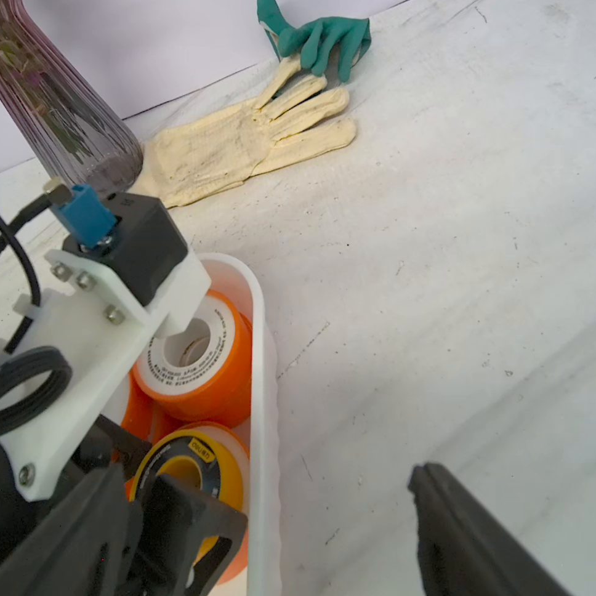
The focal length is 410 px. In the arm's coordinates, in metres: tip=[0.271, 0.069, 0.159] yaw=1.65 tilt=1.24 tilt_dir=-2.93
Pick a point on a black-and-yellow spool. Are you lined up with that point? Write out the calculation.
Black-and-yellow spool: pixel (201, 454)
Going straight down, the gripper lands at: (372, 581)
Gap right in the picture ≈ -0.073 m
Gap up in the picture ≈ 0.047 m
Picture right, in the arm's axes = (cos(yaw), sin(yaw)) = (cos(1.65), sin(1.65)) = (-0.079, 0.997)
Picture up, in the arm's axes = (-sin(yaw), cos(yaw)) = (-0.997, -0.079)
Move = gap right * picture right + gap up * picture up = -0.073 * (-0.079, 0.997) + 0.047 * (-0.997, -0.079) = (-0.041, -0.076) m
New position = tip + move = (0.271, 0.069) + (-0.041, -0.076) = (0.230, -0.007) m
Distance to move = sqrt((-0.041)^2 + (-0.076)^2) = 0.086 m
Lined up (within 0.02 m)? 0.086 >= 0.02, so no
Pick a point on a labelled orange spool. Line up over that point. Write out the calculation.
Labelled orange spool: pixel (193, 370)
Going straight down, the gripper lands at: (372, 581)
Gap right in the picture ≈ -0.077 m
Gap up in the picture ≈ 0.087 m
Picture right, in the arm's axes = (cos(yaw), sin(yaw)) = (cos(1.65), sin(1.65)) = (-0.079, 0.997)
Picture up, in the arm's axes = (-sin(yaw), cos(yaw)) = (-0.997, -0.079)
Move = gap right * picture right + gap up * picture up = -0.077 * (-0.079, 0.997) + 0.087 * (-0.997, -0.079) = (-0.081, -0.084) m
New position = tip + move = (0.271, 0.069) + (-0.081, -0.084) = (0.190, -0.015) m
Distance to move = sqrt((-0.081)^2 + (-0.084)^2) = 0.117 m
Already lined up (within 0.02 m)? 0.117 >= 0.02, so no
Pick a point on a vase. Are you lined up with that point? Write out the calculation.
Vase: pixel (86, 146)
Going straight down, the gripper lands at: (372, 581)
Gap right in the picture ≈ -0.227 m
Gap up in the picture ≈ 0.346 m
Picture right, in the arm's axes = (cos(yaw), sin(yaw)) = (cos(1.65), sin(1.65)) = (-0.079, 0.997)
Picture up, in the arm's axes = (-sin(yaw), cos(yaw)) = (-0.997, -0.079)
Move = gap right * picture right + gap up * picture up = -0.227 * (-0.079, 0.997) + 0.346 * (-0.997, -0.079) = (-0.327, -0.254) m
New position = tip + move = (0.271, 0.069) + (-0.327, -0.254) = (-0.056, -0.185) m
Distance to move = sqrt((-0.327)^2 + (-0.254)^2) = 0.414 m
Lined up (within 0.02 m)? 0.414 >= 0.02, so no
